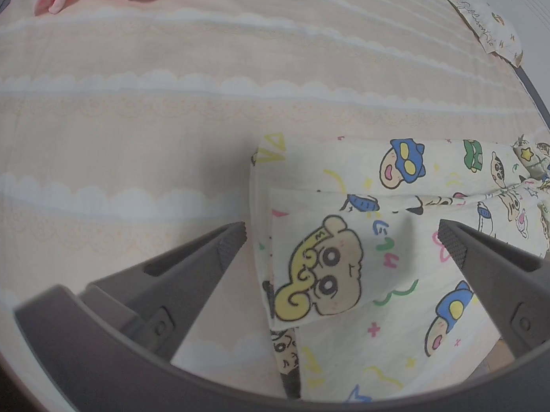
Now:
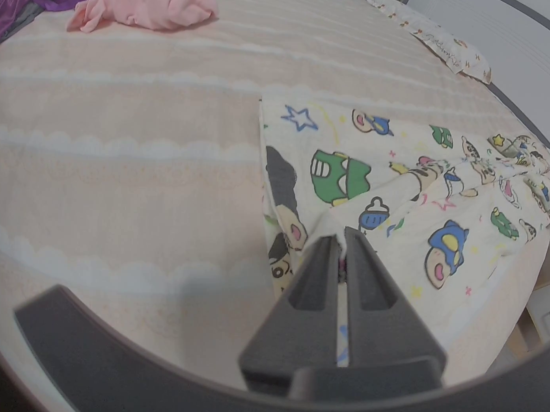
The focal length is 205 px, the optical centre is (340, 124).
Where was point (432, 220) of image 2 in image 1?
[446, 280]
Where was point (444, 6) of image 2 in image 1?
out of view
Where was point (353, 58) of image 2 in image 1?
[381, 32]
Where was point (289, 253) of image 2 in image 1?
[291, 329]
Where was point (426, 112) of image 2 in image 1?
[457, 113]
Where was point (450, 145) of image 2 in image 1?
[479, 167]
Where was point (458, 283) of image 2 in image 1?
[449, 341]
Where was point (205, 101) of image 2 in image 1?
[183, 120]
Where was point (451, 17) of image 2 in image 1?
out of view
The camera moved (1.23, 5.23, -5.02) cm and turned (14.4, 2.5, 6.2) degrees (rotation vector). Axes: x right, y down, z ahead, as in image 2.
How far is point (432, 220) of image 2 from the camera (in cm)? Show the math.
In image 1: (446, 280)
Lens distortion: too large to triangulate
Estimated depth ≈ 13.0 cm
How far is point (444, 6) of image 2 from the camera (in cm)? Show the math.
In image 1: out of view, so can't triangulate
Estimated depth ≈ 107.7 cm
